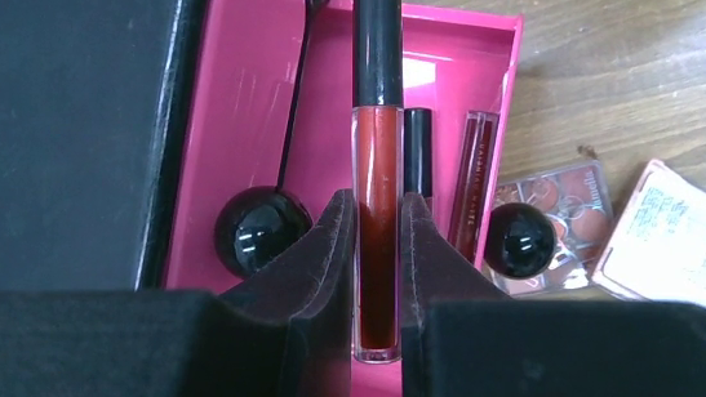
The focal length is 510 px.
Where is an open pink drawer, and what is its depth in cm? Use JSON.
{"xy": [466, 44], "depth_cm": 21.5}
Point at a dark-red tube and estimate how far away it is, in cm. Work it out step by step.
Position in the image: (376, 147)
Edges: (354, 163), (403, 163)
Span in pixels = 403 − 354 = 49 px
True span ≈ 1.3 cm
Depth = focal length × true span ÷ span in pixels = 510 × 1.3 ÷ 49 = 13.5 cm
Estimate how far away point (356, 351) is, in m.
0.125
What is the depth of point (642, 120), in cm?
26.8
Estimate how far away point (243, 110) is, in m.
0.156
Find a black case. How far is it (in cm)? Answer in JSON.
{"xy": [79, 83], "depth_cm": 13.7}
